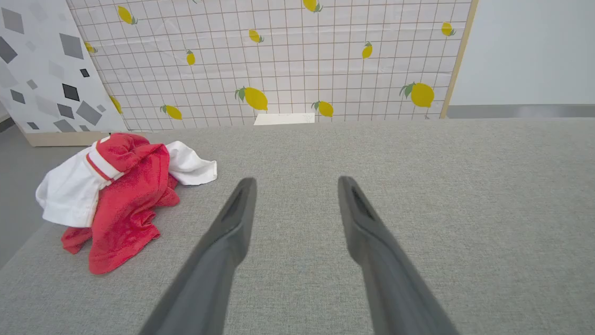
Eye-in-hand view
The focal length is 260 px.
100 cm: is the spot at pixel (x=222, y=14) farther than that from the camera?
no
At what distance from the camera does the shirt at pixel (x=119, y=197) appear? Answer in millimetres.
Close to 241 mm.
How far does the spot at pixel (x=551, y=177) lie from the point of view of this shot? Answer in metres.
Estimated at 0.302 m.
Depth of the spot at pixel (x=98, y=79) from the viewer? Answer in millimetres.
About 911 mm from the camera.
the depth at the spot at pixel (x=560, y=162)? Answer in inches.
It's roughly 12.8 in from the lens.
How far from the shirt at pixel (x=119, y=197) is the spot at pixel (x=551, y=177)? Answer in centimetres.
47.6 cm
